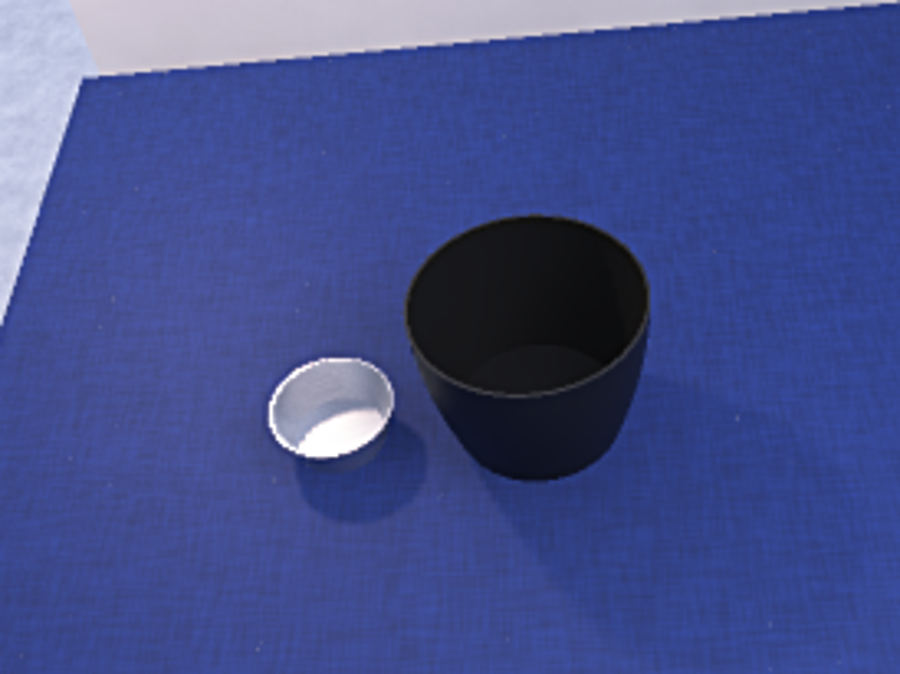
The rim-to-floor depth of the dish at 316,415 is 1.3 in.
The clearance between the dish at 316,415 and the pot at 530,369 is 1.2 in.
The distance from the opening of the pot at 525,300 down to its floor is 4.4 in.
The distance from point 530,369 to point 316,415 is 6.3 in.
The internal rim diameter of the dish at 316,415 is 3.3 in.
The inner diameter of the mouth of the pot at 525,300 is 6.1 in.
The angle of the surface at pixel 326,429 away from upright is 90 deg.
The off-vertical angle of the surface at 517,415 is 4 deg.
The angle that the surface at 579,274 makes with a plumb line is 8 deg.
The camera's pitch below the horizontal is 48 deg.
